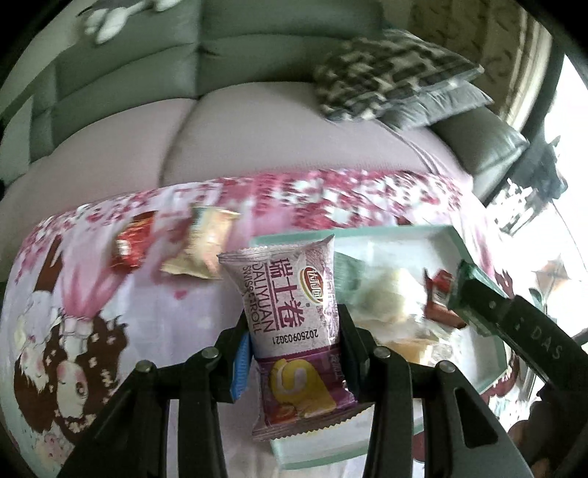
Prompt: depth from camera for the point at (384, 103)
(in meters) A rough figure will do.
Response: 0.41

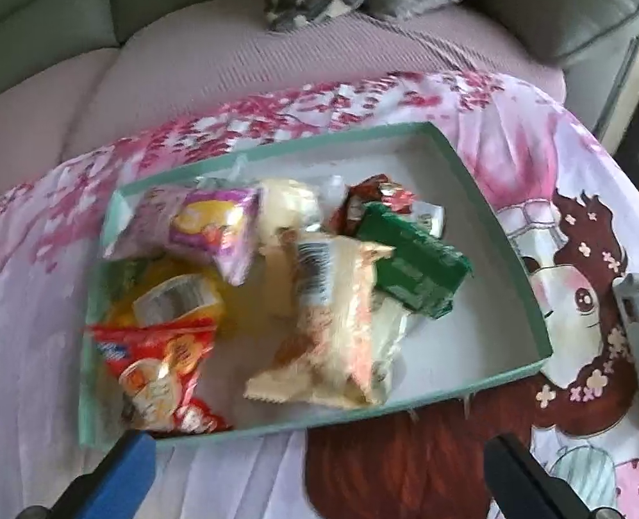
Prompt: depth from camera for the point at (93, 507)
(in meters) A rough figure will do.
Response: 0.06

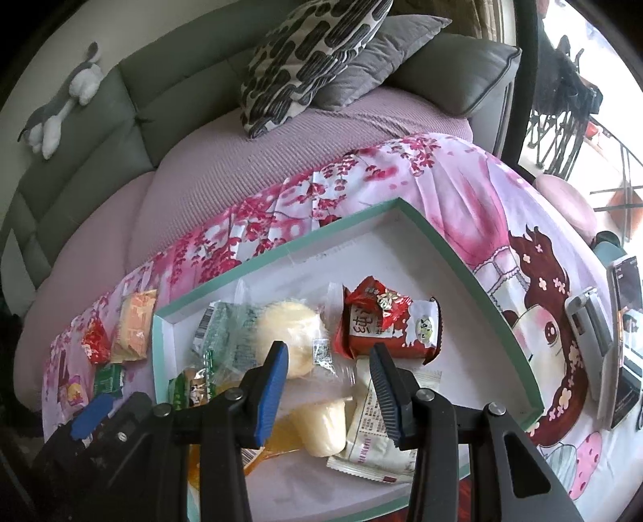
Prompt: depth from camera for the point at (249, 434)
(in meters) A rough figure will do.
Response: 0.06

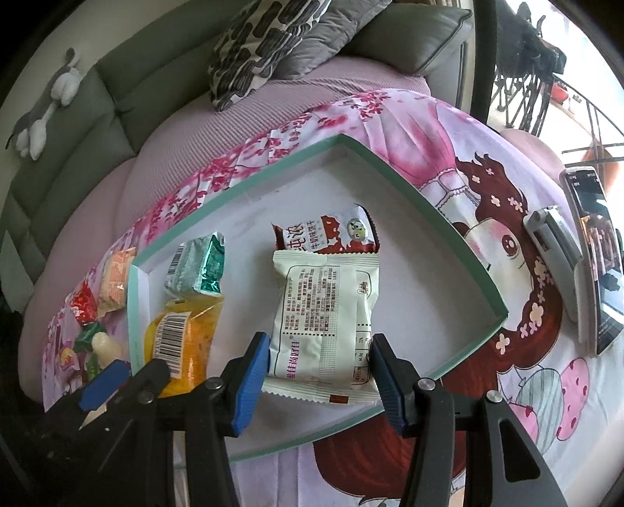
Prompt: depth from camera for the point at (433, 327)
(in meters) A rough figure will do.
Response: 0.15

